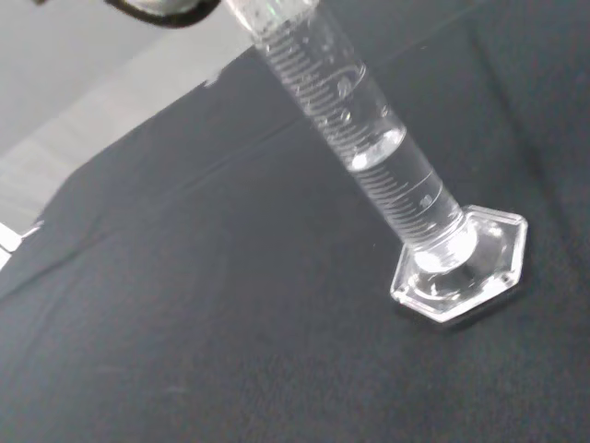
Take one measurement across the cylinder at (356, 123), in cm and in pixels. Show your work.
Actual size ~ 2.6 cm
Opposite edges: (327, 143), (387, 103)
Size in the image = sqrt((387 - 327)**2 + (143 - 103)**2) = 72 px
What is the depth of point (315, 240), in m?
0.336
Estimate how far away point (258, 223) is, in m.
0.399
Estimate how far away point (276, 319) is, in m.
0.305
